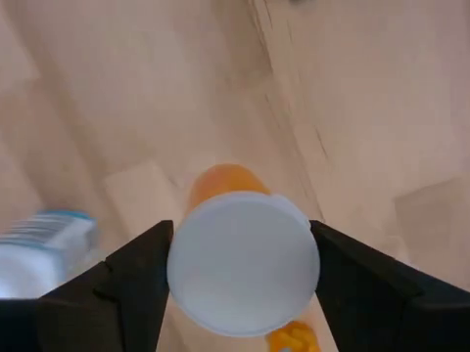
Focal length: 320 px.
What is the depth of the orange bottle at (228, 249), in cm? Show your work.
Physical size ~ 4.3 cm
Edges: (176, 229), (317, 283)
Size in the image = sqrt((317 - 176)**2 + (283 - 229)**2) = 151 px
Distance = focal length * physical size / size in the image = 320 * 4.3 / 151 = 9.1 cm
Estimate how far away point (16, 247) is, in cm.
17.6
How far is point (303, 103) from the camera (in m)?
0.198
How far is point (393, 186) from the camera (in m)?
0.208
